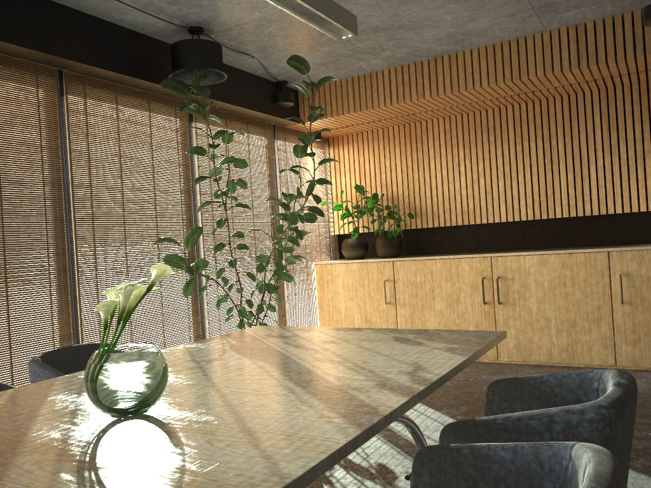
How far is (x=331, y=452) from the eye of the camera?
1551 millimetres

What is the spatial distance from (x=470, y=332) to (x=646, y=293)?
3.40 metres

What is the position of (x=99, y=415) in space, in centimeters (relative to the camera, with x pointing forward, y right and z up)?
(207, -83, -63)

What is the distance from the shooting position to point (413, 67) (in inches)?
251

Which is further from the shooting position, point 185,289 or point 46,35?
point 185,289

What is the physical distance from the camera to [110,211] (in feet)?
16.2

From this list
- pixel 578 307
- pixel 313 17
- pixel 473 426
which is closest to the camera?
pixel 473 426

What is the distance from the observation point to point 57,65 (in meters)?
4.50

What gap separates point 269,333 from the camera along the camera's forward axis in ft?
12.4

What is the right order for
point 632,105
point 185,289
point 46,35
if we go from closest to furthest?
point 46,35 < point 185,289 < point 632,105

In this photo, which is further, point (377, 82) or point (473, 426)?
point (377, 82)

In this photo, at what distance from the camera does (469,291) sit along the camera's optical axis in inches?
263

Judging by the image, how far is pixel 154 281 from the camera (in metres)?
2.09

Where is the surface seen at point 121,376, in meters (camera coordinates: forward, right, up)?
(1.94, -0.70, -0.46)

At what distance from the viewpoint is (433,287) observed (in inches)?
272

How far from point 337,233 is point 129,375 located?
6.39 meters

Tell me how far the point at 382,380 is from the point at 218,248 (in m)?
3.51

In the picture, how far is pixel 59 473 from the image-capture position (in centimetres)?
153

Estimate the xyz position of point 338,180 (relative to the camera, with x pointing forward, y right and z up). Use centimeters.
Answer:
(822, 19, 92)

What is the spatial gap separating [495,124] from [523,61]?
4.37 feet

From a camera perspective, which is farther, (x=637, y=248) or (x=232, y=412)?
(x=637, y=248)

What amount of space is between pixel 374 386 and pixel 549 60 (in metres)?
4.66

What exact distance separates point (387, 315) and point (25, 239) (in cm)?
437
